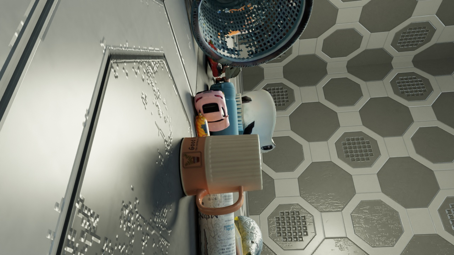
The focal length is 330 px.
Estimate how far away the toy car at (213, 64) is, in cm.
76.8
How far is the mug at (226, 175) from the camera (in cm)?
44.8
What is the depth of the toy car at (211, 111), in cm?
58.6
